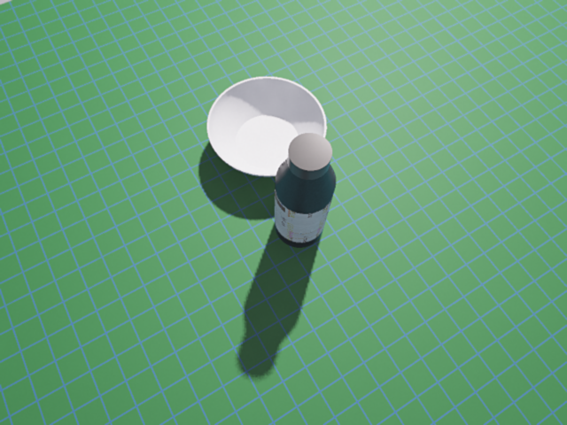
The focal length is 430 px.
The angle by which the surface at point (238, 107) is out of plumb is 42°.
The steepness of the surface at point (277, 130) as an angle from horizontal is 0°.
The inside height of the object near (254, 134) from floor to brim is 31 mm.
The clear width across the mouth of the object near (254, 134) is 112 mm.
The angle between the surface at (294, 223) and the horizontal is 90°.
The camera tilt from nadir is 24°.
